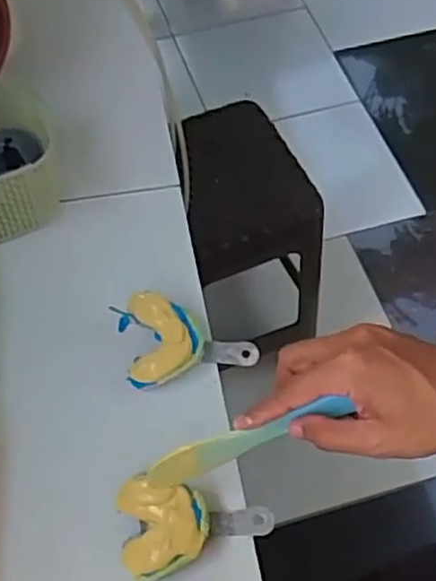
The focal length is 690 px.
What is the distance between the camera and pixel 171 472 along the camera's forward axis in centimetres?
45.5

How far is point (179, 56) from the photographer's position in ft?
7.25

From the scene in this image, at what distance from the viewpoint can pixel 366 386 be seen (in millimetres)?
393

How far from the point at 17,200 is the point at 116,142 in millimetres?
241

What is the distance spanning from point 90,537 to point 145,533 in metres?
0.08

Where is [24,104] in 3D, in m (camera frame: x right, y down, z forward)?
(-0.173, -0.164, 0.631)

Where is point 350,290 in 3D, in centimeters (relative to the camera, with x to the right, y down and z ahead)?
(30.1, 0.3, 161.6)

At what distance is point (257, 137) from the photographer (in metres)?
1.19

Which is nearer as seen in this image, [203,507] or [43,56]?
[203,507]

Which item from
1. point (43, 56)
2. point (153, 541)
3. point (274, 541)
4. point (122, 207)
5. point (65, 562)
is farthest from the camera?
point (274, 541)

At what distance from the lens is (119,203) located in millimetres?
653

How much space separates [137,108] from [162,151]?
5.8cm

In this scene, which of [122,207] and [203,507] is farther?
[122,207]

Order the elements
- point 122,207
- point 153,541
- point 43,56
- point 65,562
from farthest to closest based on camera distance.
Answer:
point 43,56 → point 122,207 → point 65,562 → point 153,541

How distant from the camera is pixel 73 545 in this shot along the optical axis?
0.51m

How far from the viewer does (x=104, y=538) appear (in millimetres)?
523

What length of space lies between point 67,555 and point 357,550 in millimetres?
587

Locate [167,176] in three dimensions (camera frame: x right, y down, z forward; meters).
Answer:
(-0.060, -0.131, 0.827)

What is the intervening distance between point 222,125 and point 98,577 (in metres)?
0.85

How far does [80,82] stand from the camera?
2.463 feet

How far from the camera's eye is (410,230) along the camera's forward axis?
1.66 m

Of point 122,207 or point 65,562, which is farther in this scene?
point 122,207

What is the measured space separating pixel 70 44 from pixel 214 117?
1.687 feet
